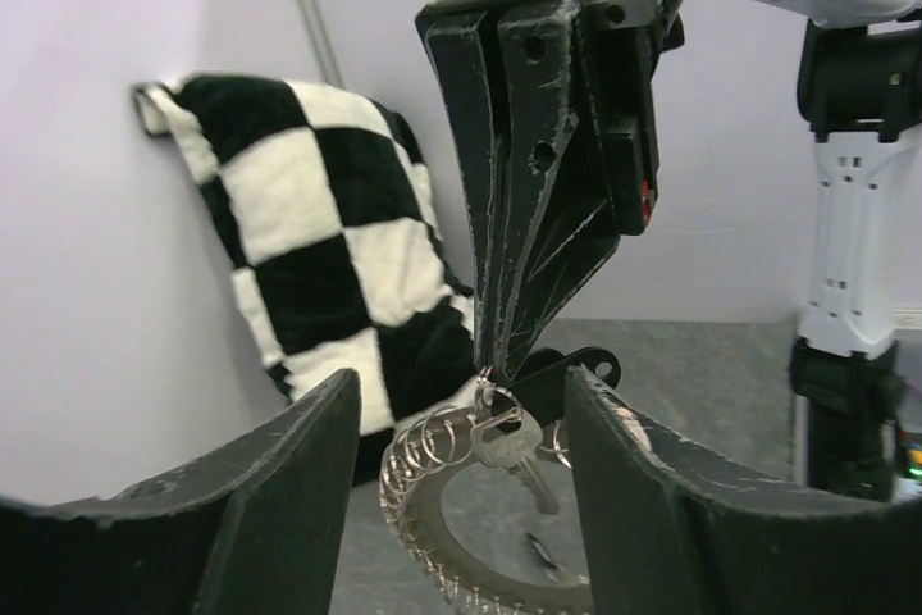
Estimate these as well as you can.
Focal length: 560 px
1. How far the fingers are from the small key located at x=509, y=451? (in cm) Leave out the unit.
6.1
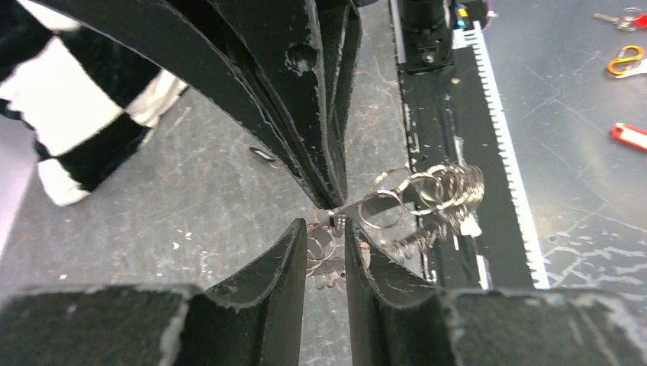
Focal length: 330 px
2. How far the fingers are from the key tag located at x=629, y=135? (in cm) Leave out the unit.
43.6
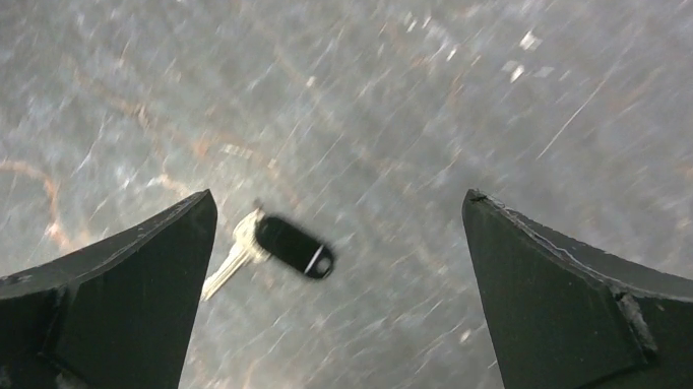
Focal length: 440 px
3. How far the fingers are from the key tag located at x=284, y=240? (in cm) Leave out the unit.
10.5
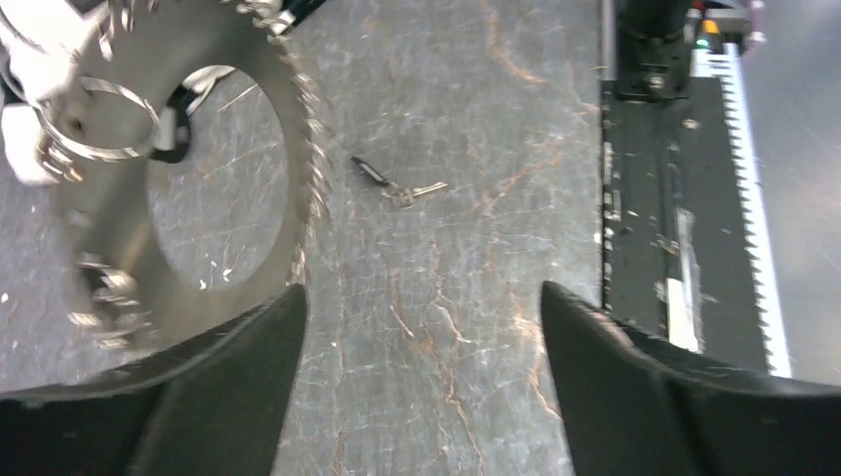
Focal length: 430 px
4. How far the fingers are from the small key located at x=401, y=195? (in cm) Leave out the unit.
26.5
